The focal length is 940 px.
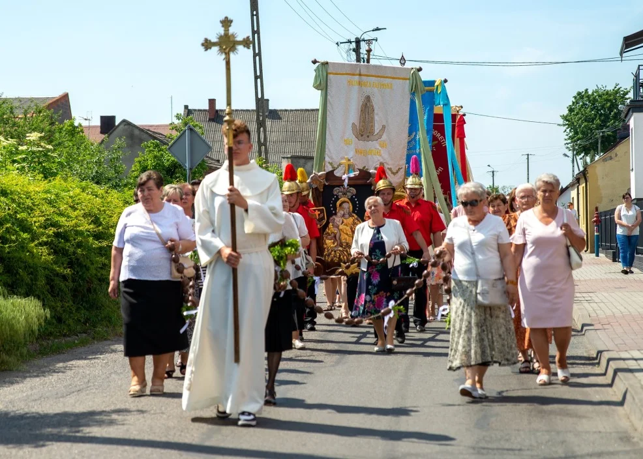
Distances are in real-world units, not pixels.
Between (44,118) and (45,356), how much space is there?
27.0m

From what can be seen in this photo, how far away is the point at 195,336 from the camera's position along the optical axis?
22.4 feet

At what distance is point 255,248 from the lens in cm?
689

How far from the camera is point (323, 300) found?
18.4m

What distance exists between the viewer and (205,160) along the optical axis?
52750 mm

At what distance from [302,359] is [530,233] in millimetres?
3079

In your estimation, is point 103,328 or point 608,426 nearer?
point 608,426

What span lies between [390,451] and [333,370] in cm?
353

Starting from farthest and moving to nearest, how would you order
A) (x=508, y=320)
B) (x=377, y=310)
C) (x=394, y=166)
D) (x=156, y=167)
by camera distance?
1. (x=156, y=167)
2. (x=394, y=166)
3. (x=377, y=310)
4. (x=508, y=320)

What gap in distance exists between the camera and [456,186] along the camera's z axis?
64.0 feet

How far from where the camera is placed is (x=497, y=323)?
7711 millimetres

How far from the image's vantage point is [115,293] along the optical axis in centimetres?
798

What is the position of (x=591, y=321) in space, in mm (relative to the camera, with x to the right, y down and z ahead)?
(3572, 1219, 12383)

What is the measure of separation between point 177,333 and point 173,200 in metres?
1.67

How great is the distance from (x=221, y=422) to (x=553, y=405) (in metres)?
2.61

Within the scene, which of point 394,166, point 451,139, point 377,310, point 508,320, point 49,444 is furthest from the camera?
point 451,139

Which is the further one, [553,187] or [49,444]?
[553,187]

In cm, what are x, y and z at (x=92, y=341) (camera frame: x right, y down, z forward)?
(-286, 141, 1172)

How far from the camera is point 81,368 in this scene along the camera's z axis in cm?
950

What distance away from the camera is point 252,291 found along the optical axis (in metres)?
6.77

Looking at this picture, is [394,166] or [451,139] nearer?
[394,166]

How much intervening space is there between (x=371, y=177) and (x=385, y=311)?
5.41 meters

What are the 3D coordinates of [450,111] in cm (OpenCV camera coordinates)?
(282, -257, 2042)
